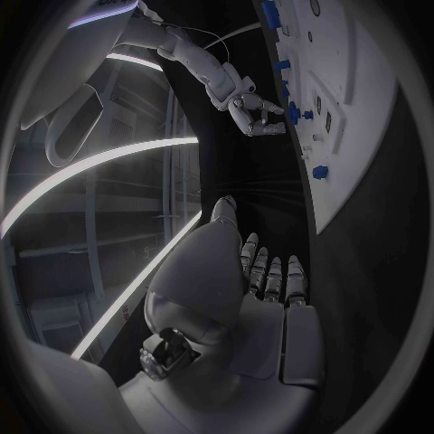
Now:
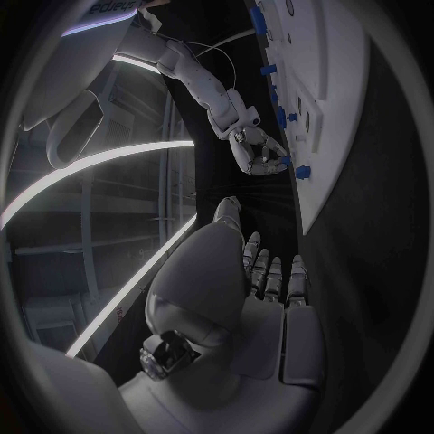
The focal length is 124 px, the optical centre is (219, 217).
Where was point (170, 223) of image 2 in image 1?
[174, 221]
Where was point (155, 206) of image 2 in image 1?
[160, 204]
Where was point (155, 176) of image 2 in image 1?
[159, 174]
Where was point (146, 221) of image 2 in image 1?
[151, 219]
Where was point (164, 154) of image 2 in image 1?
[167, 151]
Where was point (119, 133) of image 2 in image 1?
[122, 132]
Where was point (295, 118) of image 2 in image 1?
[310, 116]
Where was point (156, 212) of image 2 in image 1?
[161, 210]
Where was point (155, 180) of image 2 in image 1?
[159, 178]
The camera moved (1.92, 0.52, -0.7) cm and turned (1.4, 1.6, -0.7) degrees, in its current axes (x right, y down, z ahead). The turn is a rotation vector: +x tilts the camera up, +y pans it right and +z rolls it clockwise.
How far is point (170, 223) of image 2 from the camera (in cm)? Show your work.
Same point in image 1: (174, 221)
Lens distortion: small
Without the rotation = (174, 221) rotated by (-1.4, -1.6, 0.7) degrees = (170, 224)
Disparity in y = 224 - 223 = 1 px, too small to triangulate
Estimated depth ≈ 226.2 cm
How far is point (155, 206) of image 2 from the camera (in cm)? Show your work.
Same point in image 1: (160, 204)
Lens distortion: too large to triangulate
Estimated depth ≈ 222.0 cm
